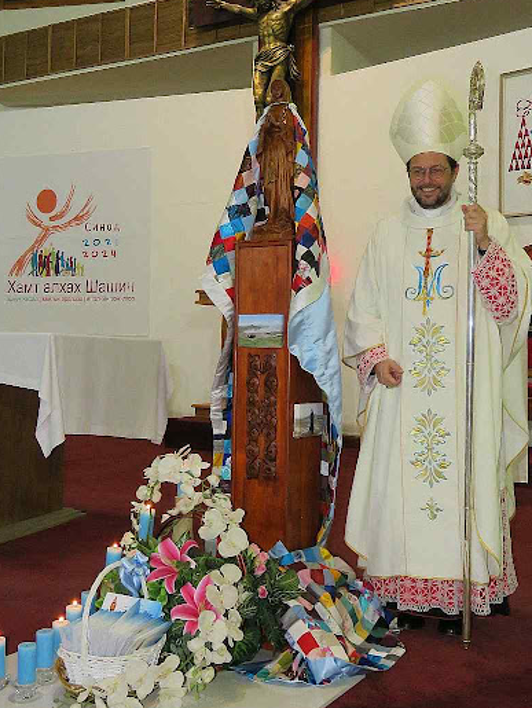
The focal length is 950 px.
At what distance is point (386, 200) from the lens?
287 inches

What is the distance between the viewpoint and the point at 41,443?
3.81m

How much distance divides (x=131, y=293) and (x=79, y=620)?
6065 mm

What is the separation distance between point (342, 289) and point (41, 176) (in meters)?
3.09

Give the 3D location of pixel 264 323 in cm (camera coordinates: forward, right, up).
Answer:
(314, 0, 10)

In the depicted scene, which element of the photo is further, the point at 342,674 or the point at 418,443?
the point at 418,443

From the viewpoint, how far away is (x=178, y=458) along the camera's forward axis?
2.75 metres

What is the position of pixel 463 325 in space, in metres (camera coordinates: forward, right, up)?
(3.03, 0.63, 0.09)

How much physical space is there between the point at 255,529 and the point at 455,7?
5.47 metres

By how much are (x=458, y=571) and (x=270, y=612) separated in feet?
2.12

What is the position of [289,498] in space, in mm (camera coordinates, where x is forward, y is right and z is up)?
(3040, 74, -458)

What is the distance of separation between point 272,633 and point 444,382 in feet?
3.16

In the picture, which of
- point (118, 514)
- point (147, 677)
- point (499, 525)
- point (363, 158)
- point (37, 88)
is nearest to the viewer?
point (147, 677)

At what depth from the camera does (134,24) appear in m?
8.81

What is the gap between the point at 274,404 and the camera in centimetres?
310

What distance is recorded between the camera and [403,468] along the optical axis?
120 inches

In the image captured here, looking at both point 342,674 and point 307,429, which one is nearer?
point 342,674

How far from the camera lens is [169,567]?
2535mm

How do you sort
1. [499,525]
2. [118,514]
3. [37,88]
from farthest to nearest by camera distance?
[37,88] → [118,514] → [499,525]

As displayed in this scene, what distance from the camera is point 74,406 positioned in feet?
13.5

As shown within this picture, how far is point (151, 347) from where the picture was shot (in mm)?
4982

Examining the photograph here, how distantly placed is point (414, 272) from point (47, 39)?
7361 millimetres

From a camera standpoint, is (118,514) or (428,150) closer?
(428,150)
